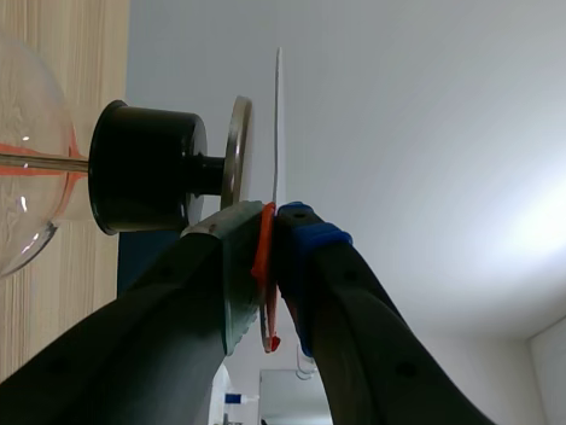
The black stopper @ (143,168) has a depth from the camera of 5.1 in.
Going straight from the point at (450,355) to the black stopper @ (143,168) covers 111.4 in.
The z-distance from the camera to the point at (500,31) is 40.2 in.
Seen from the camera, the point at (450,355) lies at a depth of 104.0 in.
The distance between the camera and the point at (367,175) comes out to 58.6 in.
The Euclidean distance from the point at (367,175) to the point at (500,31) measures 23.3 in.
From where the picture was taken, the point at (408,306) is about 92.3 in away.
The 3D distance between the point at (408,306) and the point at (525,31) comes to 62.7 in.
